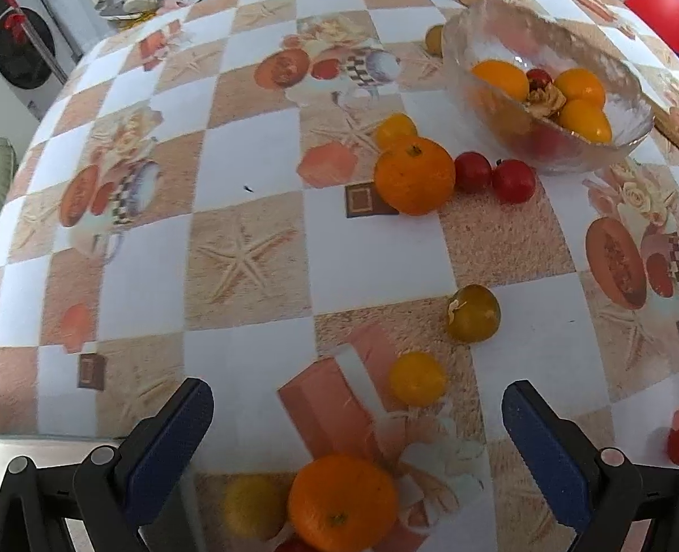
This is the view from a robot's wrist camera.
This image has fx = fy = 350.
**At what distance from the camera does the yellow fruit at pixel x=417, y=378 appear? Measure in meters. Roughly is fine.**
Depth: 0.12 m.

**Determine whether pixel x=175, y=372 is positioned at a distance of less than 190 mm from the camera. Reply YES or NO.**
YES

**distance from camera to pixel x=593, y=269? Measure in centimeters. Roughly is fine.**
Its depth is about 14 cm.

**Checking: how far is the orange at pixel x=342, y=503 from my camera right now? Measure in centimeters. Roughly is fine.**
The camera is 9 cm from the orange at pixel x=342, y=503.

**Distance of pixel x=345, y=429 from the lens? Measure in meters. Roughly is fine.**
0.13 m, roughly.

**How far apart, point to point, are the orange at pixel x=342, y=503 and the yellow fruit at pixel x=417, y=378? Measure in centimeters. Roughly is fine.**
Around 5 cm, point to point.

